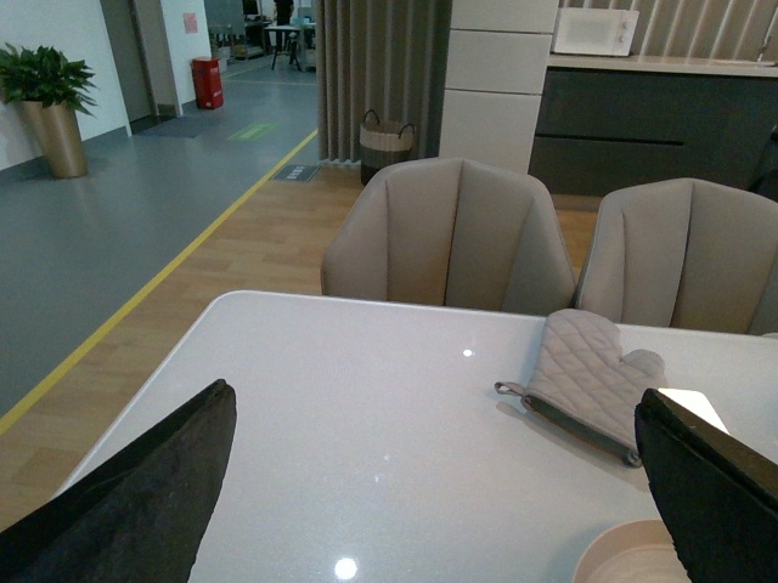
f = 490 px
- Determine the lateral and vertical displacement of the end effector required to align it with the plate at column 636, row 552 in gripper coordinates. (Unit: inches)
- You'd move 8.4 in right and 13.4 in down.
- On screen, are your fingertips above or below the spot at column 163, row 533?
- The fingertips appear above the spot at column 163, row 533 in the 2D image.
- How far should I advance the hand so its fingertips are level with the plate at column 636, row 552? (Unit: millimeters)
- The plate at column 636, row 552: 181 mm.
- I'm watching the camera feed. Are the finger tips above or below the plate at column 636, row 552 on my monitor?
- The finger tips appear above the plate at column 636, row 552 in the photo.
